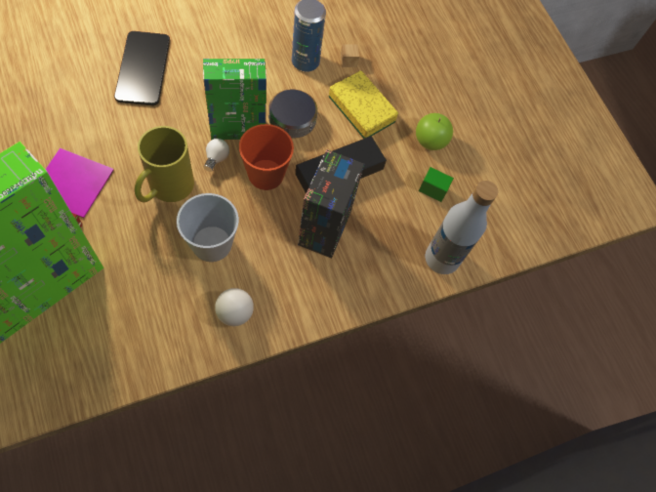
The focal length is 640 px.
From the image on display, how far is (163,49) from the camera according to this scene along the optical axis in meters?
1.17

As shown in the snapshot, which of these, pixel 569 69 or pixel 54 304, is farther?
pixel 569 69

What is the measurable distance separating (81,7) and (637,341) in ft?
5.17

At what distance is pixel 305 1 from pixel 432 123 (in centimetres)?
29.8

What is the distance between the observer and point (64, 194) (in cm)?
103.7

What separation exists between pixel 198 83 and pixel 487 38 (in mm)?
573

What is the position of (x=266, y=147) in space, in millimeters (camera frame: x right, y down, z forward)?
(-102, -164, 1074)

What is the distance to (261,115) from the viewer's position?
1.06m

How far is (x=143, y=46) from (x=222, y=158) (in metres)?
0.28

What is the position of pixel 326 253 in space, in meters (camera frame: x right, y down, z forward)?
(-0.002, 0.012, 1.029)

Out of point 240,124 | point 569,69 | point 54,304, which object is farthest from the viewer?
point 569,69

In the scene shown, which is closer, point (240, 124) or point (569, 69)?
point (240, 124)

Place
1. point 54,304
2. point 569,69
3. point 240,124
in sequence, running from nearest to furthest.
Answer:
point 54,304 < point 240,124 < point 569,69

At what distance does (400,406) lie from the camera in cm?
160.4

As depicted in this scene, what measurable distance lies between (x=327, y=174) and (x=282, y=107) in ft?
0.81

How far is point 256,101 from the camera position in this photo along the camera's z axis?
1.02 metres

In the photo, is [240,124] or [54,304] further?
[240,124]

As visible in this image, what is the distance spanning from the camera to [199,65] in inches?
46.11

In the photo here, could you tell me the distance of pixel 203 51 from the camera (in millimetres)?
1185

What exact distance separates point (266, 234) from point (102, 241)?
0.26 metres

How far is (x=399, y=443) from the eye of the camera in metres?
1.57

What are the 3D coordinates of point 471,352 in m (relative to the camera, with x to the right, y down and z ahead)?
(0.379, 0.281, 1.678)

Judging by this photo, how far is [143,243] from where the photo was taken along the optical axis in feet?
3.35
